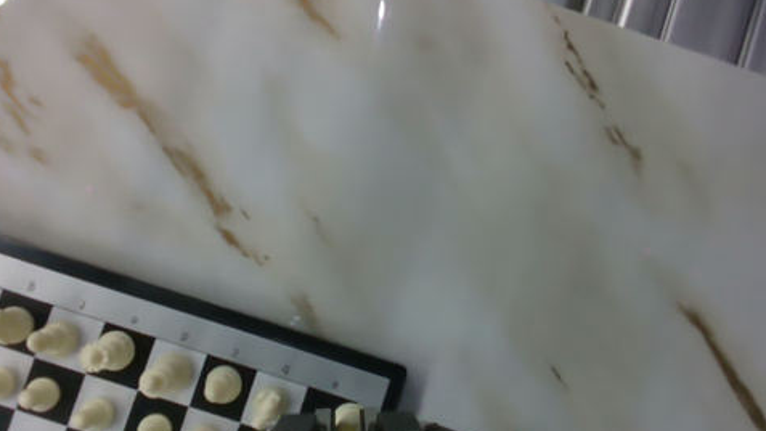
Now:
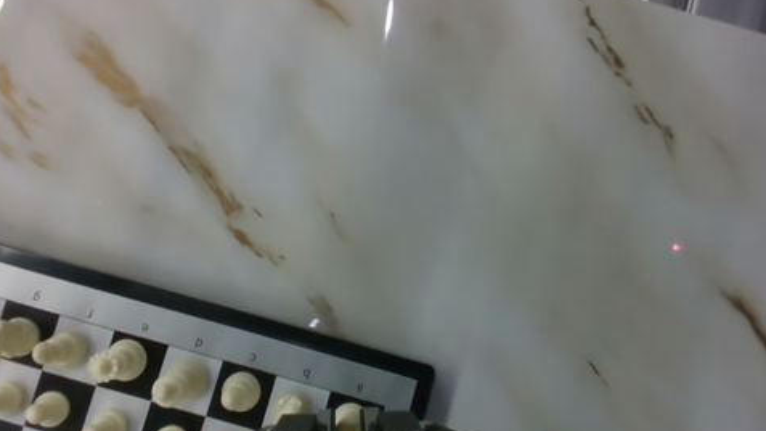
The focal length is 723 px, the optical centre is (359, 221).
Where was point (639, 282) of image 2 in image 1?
[603, 294]
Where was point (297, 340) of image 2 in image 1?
[279, 337]
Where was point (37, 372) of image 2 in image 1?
[30, 359]
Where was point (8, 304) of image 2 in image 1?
[4, 293]
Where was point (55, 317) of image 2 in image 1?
[49, 307]
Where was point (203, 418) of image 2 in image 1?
[186, 408]
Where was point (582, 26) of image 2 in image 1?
[560, 49]
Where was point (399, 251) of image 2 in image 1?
[378, 256]
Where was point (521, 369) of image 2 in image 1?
[488, 371]
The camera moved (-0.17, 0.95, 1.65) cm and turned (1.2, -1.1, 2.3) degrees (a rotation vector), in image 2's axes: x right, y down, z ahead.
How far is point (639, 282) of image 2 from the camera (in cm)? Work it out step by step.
In image 1: (603, 294)
Lens distortion: small
With the camera's turn undone = (603, 294) rotated by (-1.2, 1.1, -2.3) degrees = (622, 300)
Shift in y = 300 - 282 = 18 px
Pixels from centre = 300 - 221 = 79 px
Depth = (focal length * move down - pixels from centre * move ahead) / shift = (723 * 0.95 - 79 * 1.65) / 18 = (686.85 - 130.35) / 18 = 556.5 / 18 = 30.9 cm
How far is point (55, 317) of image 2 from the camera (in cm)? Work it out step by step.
In image 1: (49, 307)
Lens distortion: small
With the camera's turn undone = (49, 307) rotated by (-1.2, 1.1, -2.3) degrees = (68, 334)
Shift in y = 334 - 317 = 17 px
Pixels from centre = 334 - 221 = 113 px
Depth = (focal length * move down - pixels from centre * move ahead) / shift = (723 * 0.95 - 113 * 1.65) / 17 = (686.85 - 186.45) / 17 = 500.4 / 17 = 29.4 cm
